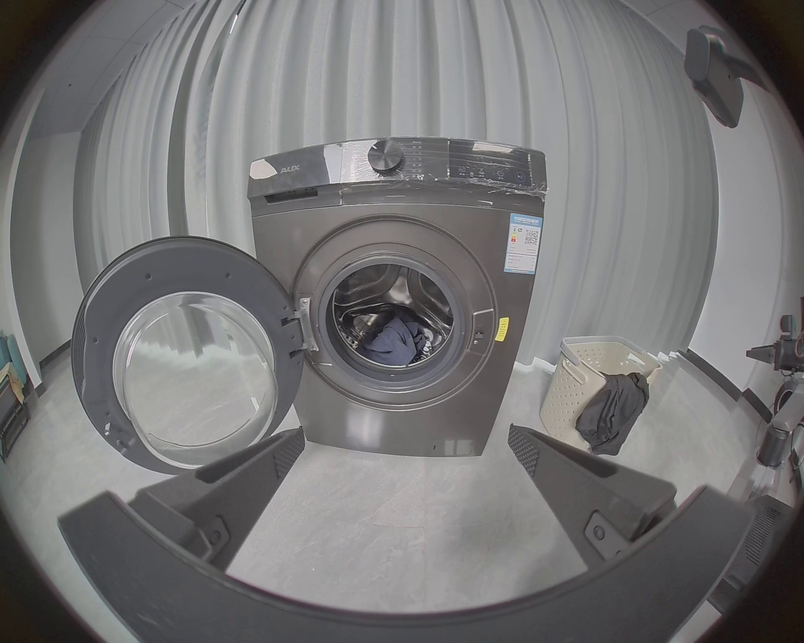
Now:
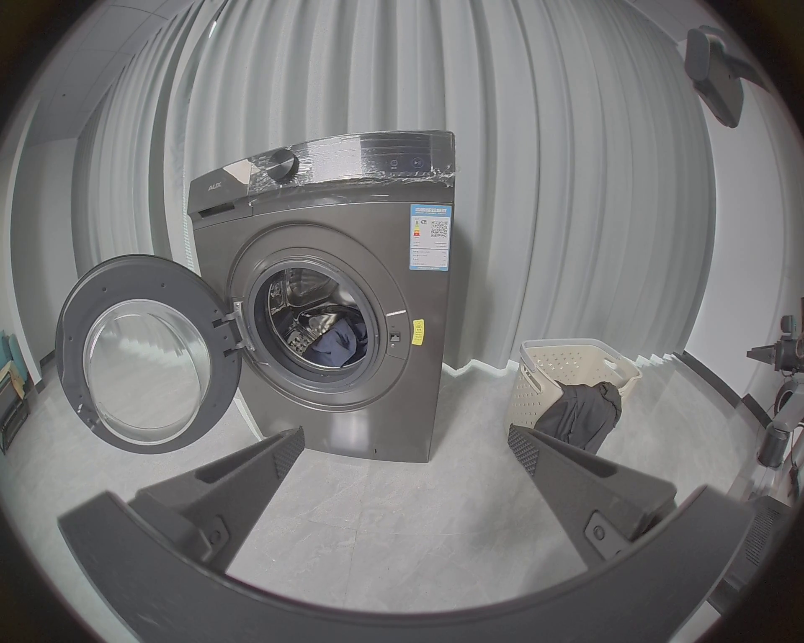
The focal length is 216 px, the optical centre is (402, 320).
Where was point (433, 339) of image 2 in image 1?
[511, 336]
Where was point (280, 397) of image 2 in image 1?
[342, 399]
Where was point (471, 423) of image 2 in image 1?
[510, 417]
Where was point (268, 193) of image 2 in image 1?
[365, 184]
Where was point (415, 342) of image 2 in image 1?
[498, 338]
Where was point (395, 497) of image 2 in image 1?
[456, 491]
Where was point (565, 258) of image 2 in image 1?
[588, 262]
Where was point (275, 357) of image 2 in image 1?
[342, 357]
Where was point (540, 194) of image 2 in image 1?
[568, 203]
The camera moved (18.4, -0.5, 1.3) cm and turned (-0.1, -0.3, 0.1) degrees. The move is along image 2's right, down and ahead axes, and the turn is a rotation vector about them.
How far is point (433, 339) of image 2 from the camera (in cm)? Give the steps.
Match in image 1: (511, 336)
Lens distortion: too large to triangulate
Depth ~ 42.6 cm
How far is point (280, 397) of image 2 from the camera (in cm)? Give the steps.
Match in image 1: (342, 399)
Lens distortion: too large to triangulate
Depth ~ 54.3 cm
